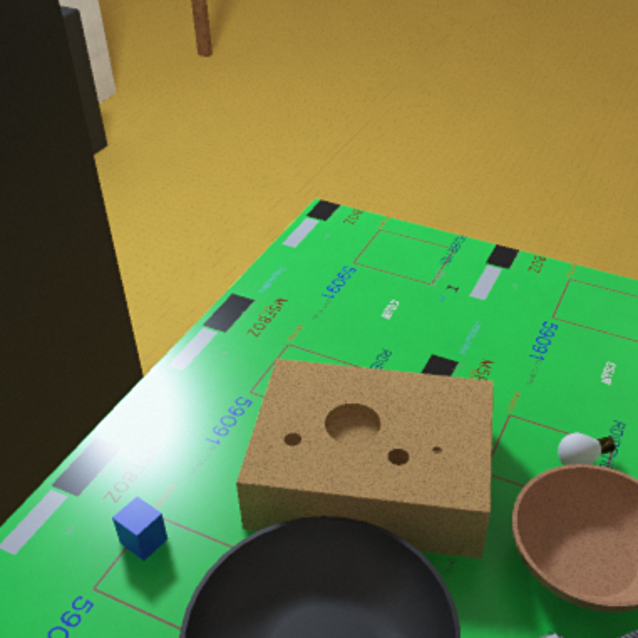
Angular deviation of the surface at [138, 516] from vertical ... 90°
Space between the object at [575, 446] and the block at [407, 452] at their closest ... 5.0 centimeters
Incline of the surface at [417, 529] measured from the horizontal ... 90°
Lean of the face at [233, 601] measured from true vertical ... 52°
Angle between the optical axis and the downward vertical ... 51°
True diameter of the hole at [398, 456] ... 1.4 centimeters
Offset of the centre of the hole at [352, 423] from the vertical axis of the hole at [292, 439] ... 4.2 centimeters
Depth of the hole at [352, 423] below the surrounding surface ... 1.2 centimeters
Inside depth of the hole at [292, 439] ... 0.6 centimeters
